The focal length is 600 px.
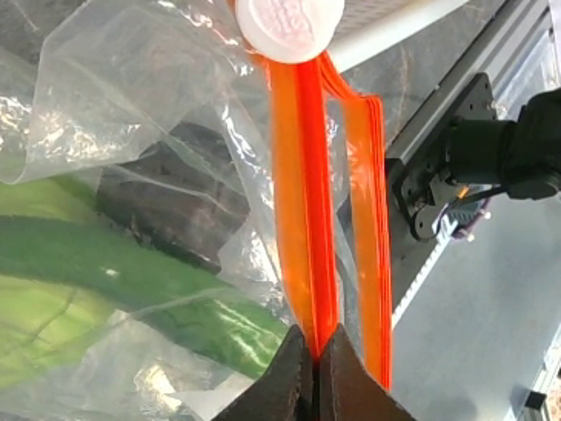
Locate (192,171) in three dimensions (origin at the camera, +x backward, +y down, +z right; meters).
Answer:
(-0.368, -0.023, -0.052)

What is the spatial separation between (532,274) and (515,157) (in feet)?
1.176

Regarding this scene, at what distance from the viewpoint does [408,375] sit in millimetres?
594

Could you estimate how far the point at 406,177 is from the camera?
54.4cm

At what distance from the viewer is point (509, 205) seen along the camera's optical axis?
0.734m

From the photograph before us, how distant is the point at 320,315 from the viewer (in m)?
0.130

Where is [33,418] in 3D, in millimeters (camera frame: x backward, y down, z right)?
(-309, 107, -127)

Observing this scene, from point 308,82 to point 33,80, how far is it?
223mm

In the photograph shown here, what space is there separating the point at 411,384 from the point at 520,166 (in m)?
0.245

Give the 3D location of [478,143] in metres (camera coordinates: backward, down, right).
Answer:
(-0.557, -0.062, 0.185)

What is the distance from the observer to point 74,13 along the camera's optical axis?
0.316m

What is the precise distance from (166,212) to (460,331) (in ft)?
1.428

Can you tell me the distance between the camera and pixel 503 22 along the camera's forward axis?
67.7 centimetres

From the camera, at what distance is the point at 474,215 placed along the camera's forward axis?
0.656m

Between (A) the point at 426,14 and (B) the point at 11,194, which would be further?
(A) the point at 426,14

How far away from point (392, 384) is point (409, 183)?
7.79 inches

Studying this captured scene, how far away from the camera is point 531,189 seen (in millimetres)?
521

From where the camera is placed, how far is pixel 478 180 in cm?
57.2
